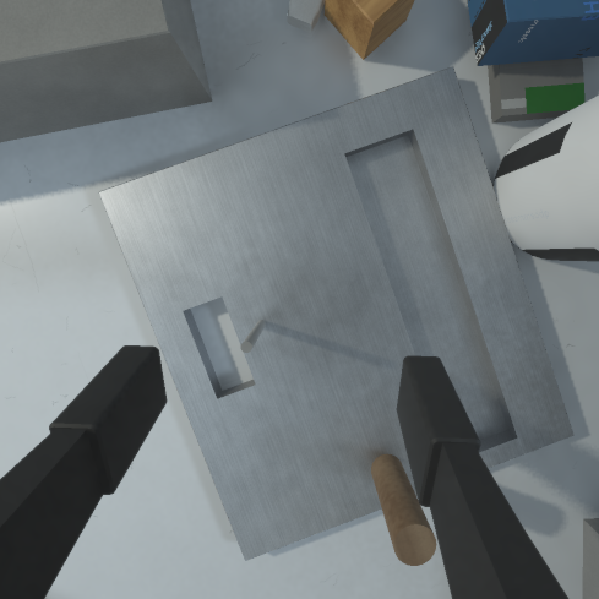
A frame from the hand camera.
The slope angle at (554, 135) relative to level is 89°.
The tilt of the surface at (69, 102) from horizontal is 90°.
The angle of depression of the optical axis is 83°.
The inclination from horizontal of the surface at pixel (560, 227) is 90°.
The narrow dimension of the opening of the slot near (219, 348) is 2 centimeters.
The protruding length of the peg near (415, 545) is 5 centimeters.
